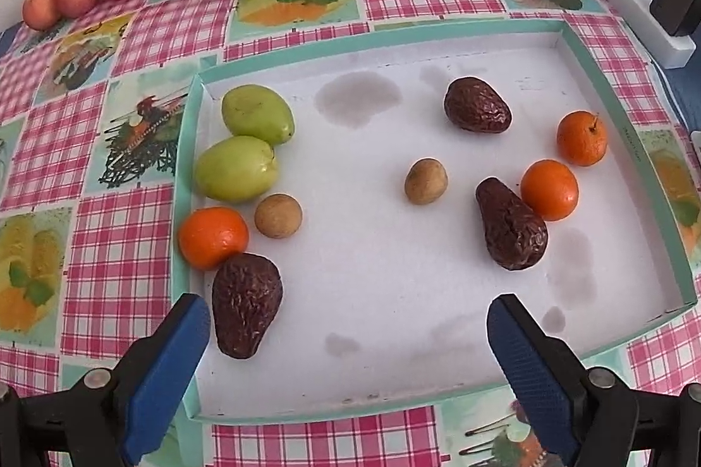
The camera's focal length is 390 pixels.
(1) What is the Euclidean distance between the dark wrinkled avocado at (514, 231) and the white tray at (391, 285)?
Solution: Approx. 7.3 cm.
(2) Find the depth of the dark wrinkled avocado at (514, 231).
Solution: Approx. 18.5 cm.
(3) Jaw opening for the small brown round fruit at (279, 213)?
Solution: Approx. 2.7 cm.
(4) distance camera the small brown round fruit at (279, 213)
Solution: Approx. 21.4 cm.
